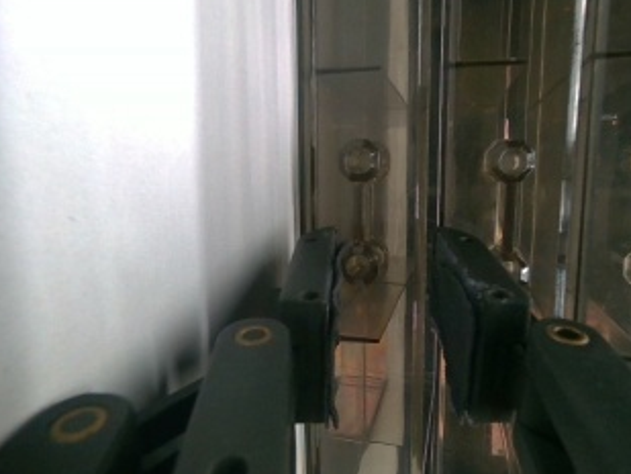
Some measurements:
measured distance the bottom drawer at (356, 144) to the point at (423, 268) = 3.2 cm
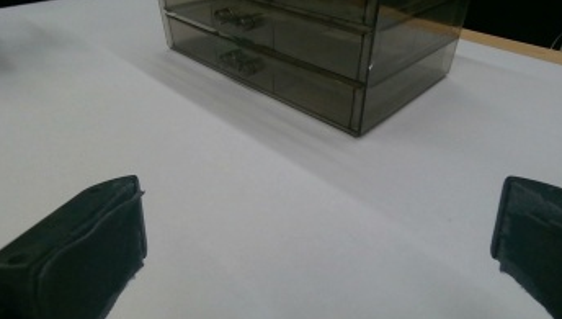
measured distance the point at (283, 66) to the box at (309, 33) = 3.5 cm
